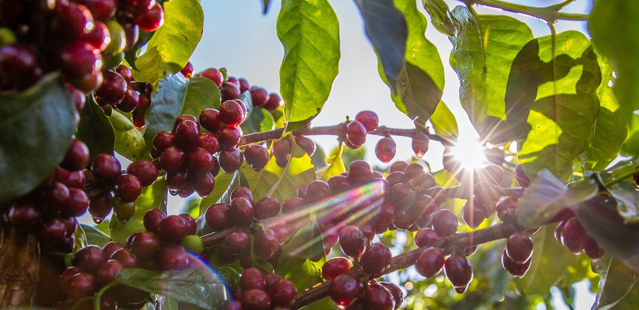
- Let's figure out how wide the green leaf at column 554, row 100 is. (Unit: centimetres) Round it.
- Approximately 5 centimetres
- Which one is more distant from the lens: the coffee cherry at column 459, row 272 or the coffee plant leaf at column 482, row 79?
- The coffee plant leaf
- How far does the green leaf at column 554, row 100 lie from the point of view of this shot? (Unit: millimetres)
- Approximately 329 millimetres
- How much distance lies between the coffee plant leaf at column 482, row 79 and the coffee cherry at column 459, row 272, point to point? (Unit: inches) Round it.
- Approximately 4 inches
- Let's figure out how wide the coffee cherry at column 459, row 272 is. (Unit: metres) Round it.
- Approximately 0.01 metres
